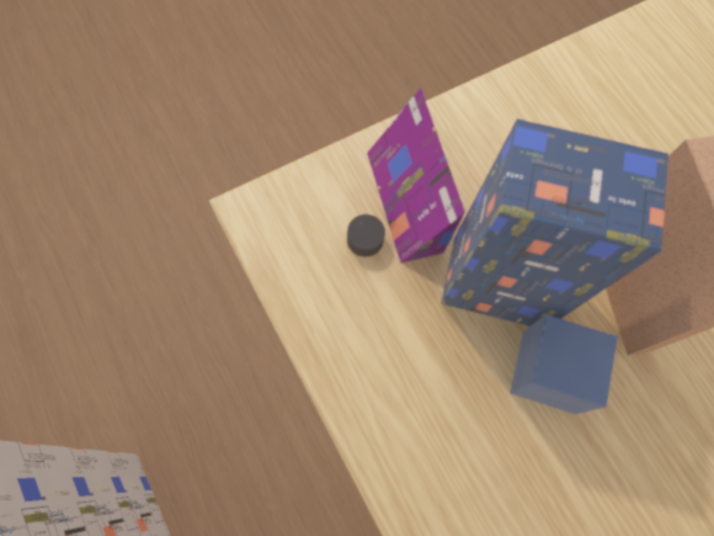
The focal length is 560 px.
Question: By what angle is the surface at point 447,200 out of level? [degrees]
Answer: 64°

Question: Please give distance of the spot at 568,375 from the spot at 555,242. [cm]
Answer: 11 cm

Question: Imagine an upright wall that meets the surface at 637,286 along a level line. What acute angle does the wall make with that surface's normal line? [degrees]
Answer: 90°

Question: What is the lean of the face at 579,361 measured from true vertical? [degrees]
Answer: 90°

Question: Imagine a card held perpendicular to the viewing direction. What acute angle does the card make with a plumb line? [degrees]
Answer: 69°

